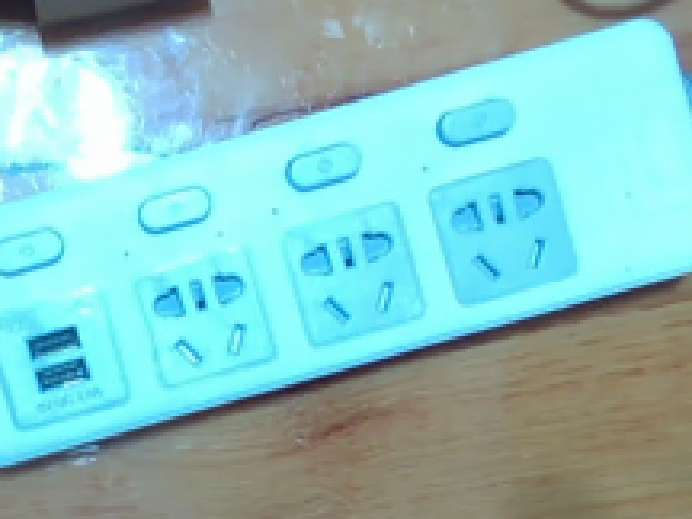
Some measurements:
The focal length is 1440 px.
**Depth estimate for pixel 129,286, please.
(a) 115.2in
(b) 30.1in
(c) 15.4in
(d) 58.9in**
(c)

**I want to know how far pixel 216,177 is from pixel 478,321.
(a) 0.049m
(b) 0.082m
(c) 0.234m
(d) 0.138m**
(b)

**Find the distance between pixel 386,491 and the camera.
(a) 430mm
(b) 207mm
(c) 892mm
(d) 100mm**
(a)

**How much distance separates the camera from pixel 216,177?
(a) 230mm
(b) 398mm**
(b)

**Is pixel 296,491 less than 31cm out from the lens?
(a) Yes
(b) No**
(b)

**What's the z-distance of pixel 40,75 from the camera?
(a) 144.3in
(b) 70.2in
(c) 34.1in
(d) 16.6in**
(d)

